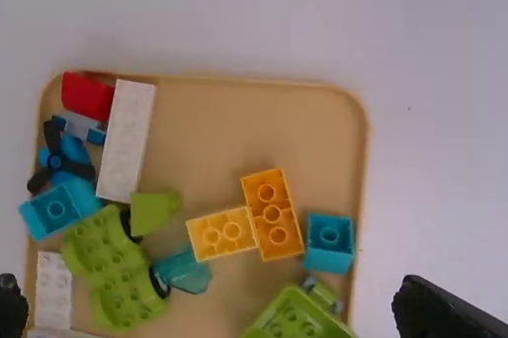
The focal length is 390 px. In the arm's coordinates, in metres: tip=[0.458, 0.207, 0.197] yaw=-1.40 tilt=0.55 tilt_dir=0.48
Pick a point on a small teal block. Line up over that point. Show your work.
Small teal block: pixel (330, 242)
Spot straight below the gripper: (256, 219)
Error right in the image ≈ 0.053 m
Error up in the image ≈ -0.017 m
Image right, in the arm's axes = (cos(yaw), sin(yaw)) = (cos(-1.40), sin(-1.40)) = (0.170, -0.985)
Image up, in the arm's axes = (-sin(yaw), cos(yaw)) = (0.985, 0.170)
Move = error right · image right + error up · image up = 0.053 · (0.170, -0.985) + (-0.017) · (0.985, 0.170) = (-0.008, -0.055) m
Goal = tip + move = (0.458, 0.207) + (-0.008, -0.055) = (0.450, 0.152) m
Length of the move = √((-0.008)² + (-0.055)²) = 0.056 m
Already lined up (within 0.02 m)? 0.056 ≥ 0.02, so no
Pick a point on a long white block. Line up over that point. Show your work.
Long white block: pixel (126, 142)
Spot straight below the gripper: (256, 219)
Error right in the image ≈ -0.103 m
Error up in the image ≈ 0.060 m
Image right, in the arm's axes = (cos(yaw), sin(yaw)) = (cos(-1.40), sin(-1.40)) = (0.170, -0.985)
Image up, in the arm's axes = (-sin(yaw), cos(yaw)) = (0.985, 0.170)
Move = error right · image right + error up · image up = -0.103 · (0.170, -0.985) + 0.060 · (0.985, 0.170) = (0.042, 0.112) m
Goal = tip + move = (0.458, 0.207) + (0.042, 0.112) = (0.500, 0.319) m
Length of the move = √(0.042² + 0.112²) = 0.120 m
Already lined up (within 0.02 m)? 0.120 ≥ 0.02, so no
